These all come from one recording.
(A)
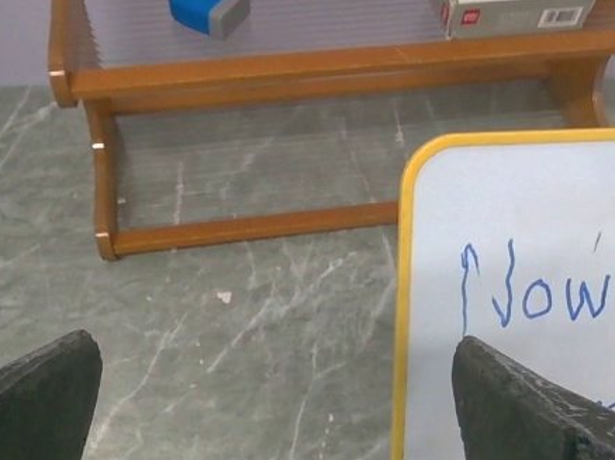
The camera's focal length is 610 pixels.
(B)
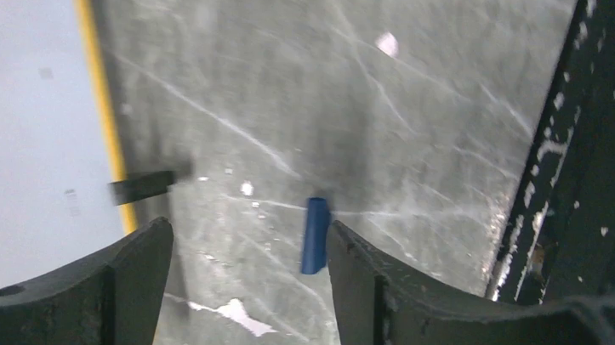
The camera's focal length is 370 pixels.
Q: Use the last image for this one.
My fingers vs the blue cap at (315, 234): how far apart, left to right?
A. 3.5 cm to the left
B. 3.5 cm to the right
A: B
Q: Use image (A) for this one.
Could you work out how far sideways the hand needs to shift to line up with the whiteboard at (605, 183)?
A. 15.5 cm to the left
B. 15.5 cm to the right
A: B
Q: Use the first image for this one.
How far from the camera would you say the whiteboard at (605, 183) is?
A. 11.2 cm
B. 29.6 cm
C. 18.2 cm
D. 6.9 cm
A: B
